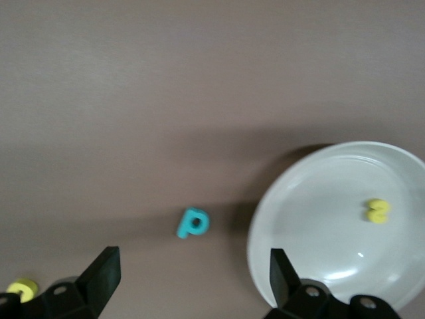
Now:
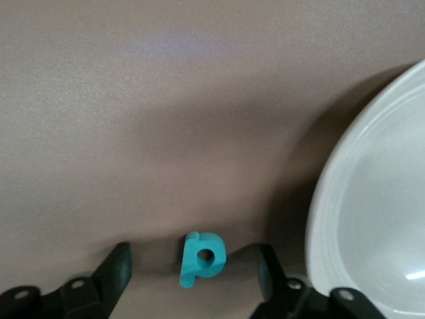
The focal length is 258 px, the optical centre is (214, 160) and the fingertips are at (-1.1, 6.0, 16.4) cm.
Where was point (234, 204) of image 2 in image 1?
[219, 196]
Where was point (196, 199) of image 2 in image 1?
[198, 188]
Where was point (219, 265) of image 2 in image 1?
[204, 229]
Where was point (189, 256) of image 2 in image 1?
[186, 220]
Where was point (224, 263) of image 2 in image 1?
[207, 229]
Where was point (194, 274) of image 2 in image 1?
[187, 231]
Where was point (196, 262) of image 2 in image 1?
[189, 224]
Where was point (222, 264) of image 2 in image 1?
[206, 229]
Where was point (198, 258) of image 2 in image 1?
[191, 222]
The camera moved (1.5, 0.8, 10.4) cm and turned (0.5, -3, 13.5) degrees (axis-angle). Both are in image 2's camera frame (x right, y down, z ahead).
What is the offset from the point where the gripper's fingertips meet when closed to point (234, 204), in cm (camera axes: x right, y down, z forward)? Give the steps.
Same point in image 1: (219, 196)
Lens distortion: small
With the camera's turn undone = (219, 196) rotated by (-0.5, 3, -13.5) degrees = (241, 195)
Shift in y = 195 - 204 = -9 px, too small to triangulate
Depth by eye ≈ 14.6 cm
Right of the camera = (x - centre x) × depth / focal length = (234 - 214) × 14.6 / 258 = 1.1 cm
Down from the camera = (y - centre y) × depth / focal length = (204 - 160) × 14.6 / 258 = 2.5 cm
From the fingertips = (right, down, depth) - fingertips = (1.1, 2.5, 14.6) - (-1.1, 6.0, 16.4) = (2.2, -3.5, -1.8) cm
If I closed now, would that point be between the fingertips? no
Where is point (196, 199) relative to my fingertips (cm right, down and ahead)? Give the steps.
Same point in image 1: (198, 188)
Lens distortion: small
With the camera's turn undone = (198, 188) rotated by (-0.5, 3, -13.5) degrees = (219, 192)
Shift in x = 219 - 196 = 23 px
Pixels from centre = 219 - 214 = 5 px
Depth = (focal length × move right - pixels from centre × move ahead) / shift = (258 × 1.5 - 5 × 10.4) / 23 = (387 - 52) / 23 = 335 / 23 = 14.6 cm
Right of the camera = (x - centre x) × depth / focal length = (196 - 214) × 14.6 / 258 = -1.0 cm
Down from the camera = (y - centre y) × depth / focal length = (199 - 160) × 14.6 / 258 = 2.2 cm
From the fingertips = (right, down, depth) - fingertips = (-1.0, 2.2, 14.6) - (-1.1, 6.0, 16.4) = (0.1, -3.8, -1.8) cm
If I closed now, would that point be between the fingertips? no
